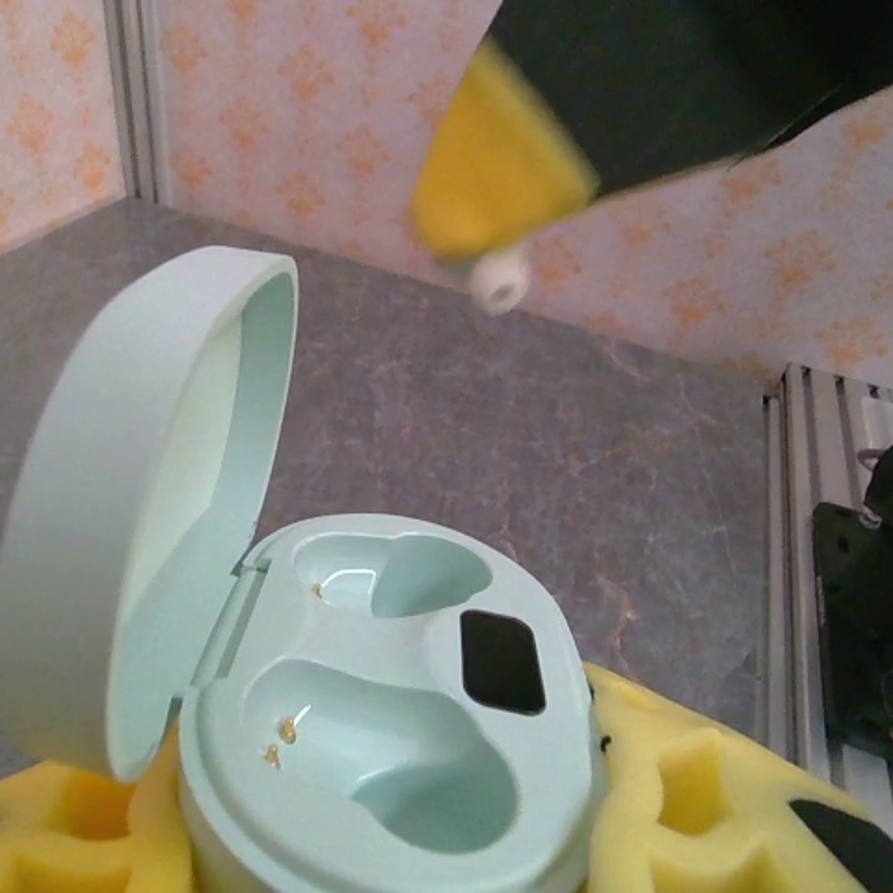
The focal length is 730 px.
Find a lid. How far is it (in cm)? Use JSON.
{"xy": [138, 497], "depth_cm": 5.1}
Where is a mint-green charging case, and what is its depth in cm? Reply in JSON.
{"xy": [371, 683], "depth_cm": 7.1}
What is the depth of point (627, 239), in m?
0.692
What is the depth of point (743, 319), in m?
0.691
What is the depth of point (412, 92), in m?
0.696
